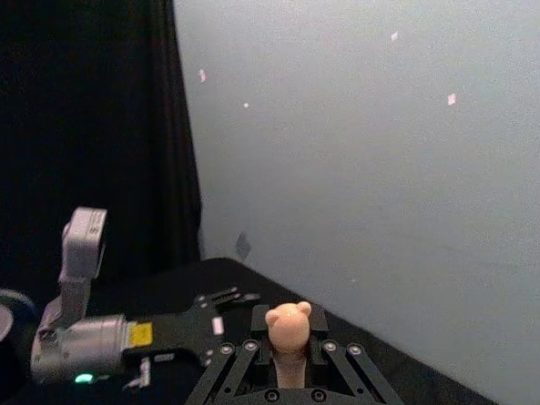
The camera depth at pixel (x=208, y=157) is 92cm.
In terms of distance to the camera, between pixel (x=41, y=242) and pixel (x=272, y=170) the larger belongs to pixel (x=41, y=242).
The range from the camera to pixel (x=71, y=225) is 26cm.
The z-distance from the camera to pixel (x=388, y=214) is 52cm.
Looking through the camera, pixel (x=232, y=250) is about 91cm away.
The camera sees pixel (x=272, y=22) at a depth of 64cm.
